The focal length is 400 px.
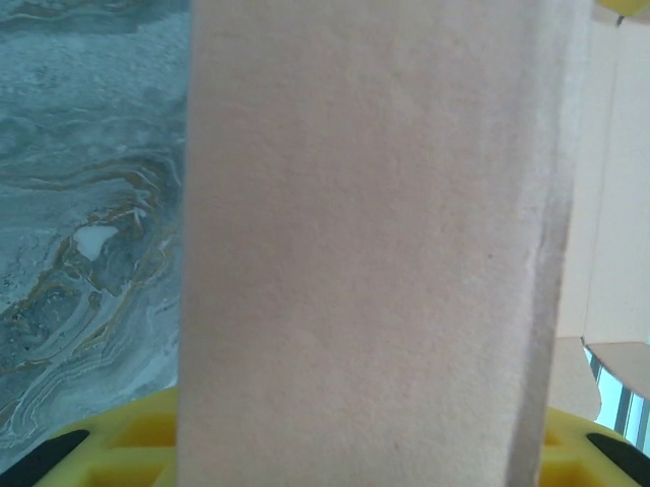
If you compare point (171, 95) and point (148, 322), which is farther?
point (171, 95)

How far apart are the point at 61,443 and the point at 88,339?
0.171 metres

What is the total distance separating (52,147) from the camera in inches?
8.89

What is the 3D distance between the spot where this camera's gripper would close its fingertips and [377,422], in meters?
0.047

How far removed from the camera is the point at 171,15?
266 millimetres

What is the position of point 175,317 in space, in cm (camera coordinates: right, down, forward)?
(-8.6, 4.0, 22.0)

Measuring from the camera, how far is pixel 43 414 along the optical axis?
19.3 centimetres

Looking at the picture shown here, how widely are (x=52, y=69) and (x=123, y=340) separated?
0.169 metres

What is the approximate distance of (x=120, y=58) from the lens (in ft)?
0.819

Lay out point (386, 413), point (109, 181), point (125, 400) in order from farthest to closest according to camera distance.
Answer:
1. point (109, 181)
2. point (125, 400)
3. point (386, 413)

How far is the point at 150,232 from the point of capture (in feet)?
0.746

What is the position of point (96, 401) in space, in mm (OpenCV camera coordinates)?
(-118, 80, 200)

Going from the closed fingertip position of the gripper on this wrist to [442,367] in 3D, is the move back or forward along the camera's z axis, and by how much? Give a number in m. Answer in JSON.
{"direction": "back", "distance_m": 0.045}

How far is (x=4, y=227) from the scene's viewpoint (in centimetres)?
20.9

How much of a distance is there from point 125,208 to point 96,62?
9.8cm

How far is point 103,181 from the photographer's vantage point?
228mm

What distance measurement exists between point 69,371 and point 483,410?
0.219 m

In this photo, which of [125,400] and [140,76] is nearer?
[125,400]

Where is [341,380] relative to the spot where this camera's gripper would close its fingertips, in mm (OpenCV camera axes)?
(0, -19, -46)

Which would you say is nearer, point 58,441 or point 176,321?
point 58,441

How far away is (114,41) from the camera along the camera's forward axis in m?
0.251

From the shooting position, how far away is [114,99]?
0.242 metres

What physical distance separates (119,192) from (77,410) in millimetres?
118

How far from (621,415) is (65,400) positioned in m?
0.337

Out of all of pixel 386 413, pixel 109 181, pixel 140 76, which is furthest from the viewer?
pixel 140 76

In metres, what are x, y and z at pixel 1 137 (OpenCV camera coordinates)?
(-0.183, -0.060, 0.220)

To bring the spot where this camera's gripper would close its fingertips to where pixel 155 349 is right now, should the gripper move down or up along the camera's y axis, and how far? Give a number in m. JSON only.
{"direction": "down", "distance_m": 0.022}
